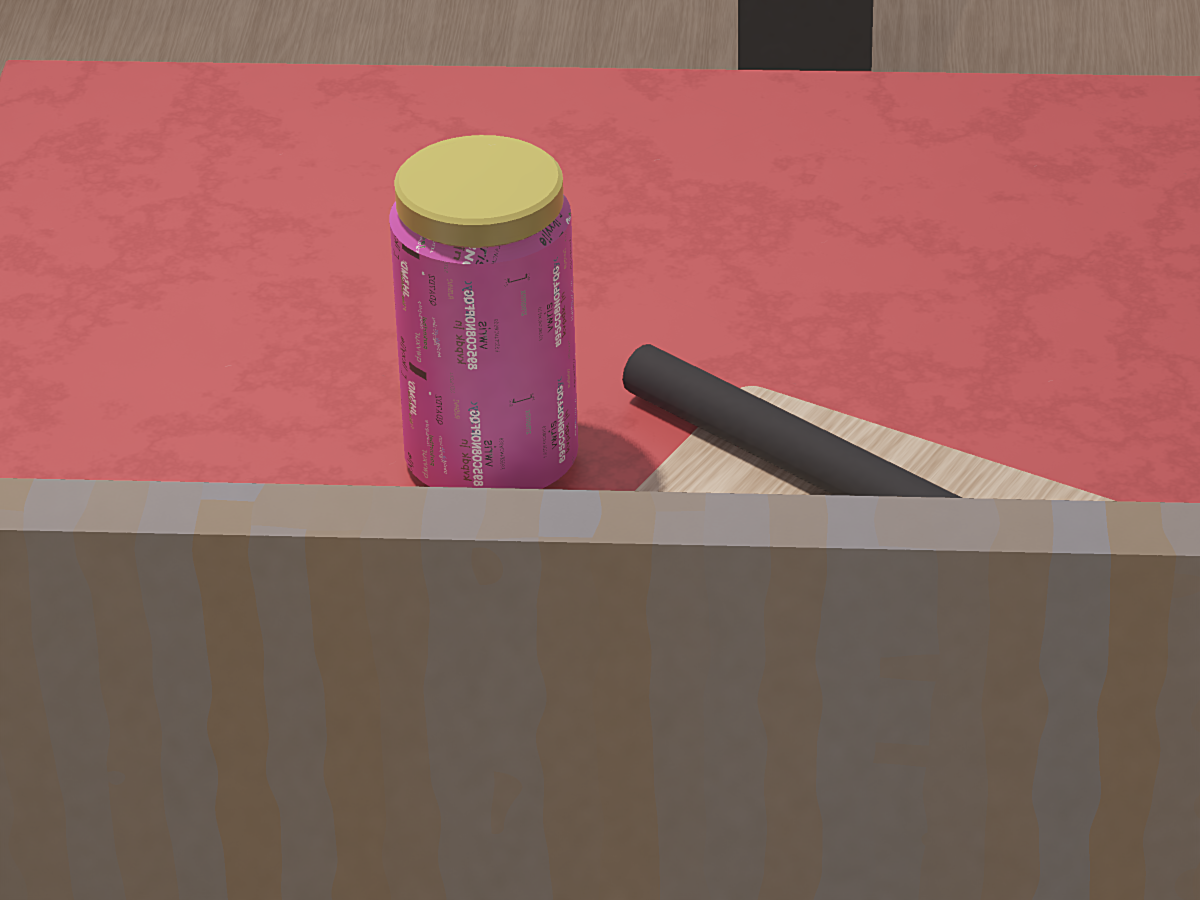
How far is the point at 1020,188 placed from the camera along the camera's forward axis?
190.9 cm

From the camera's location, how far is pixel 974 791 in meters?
0.876

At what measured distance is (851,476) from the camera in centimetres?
167.3

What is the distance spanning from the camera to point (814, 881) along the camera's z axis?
0.896m

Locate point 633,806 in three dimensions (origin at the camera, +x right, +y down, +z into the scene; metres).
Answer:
(0.008, 0.085, 0.886)

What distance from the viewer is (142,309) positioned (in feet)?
6.017

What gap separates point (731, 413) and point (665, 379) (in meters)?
0.041

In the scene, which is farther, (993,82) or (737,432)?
(993,82)

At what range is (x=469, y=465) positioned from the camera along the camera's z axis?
167.9cm

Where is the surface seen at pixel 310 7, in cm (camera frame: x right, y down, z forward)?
(-31.3, -47.8, 402.1)

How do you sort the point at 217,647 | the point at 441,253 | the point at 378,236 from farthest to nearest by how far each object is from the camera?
the point at 378,236 → the point at 441,253 → the point at 217,647

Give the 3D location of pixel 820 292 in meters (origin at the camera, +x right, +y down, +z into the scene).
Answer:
(0.109, -0.078, 1.834)

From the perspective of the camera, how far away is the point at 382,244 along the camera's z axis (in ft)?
6.161

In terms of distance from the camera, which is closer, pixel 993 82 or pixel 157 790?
pixel 157 790

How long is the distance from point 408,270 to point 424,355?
0.042 metres

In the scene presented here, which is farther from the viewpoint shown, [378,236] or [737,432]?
[378,236]

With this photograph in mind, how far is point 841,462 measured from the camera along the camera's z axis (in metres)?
1.677

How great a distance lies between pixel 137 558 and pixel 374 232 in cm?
104.5

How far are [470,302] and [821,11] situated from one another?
185.7 centimetres

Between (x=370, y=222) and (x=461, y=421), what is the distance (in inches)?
10.12

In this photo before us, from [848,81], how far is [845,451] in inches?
14.87

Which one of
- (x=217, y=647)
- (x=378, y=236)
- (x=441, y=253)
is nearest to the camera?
(x=217, y=647)

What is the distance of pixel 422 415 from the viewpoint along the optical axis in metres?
1.677
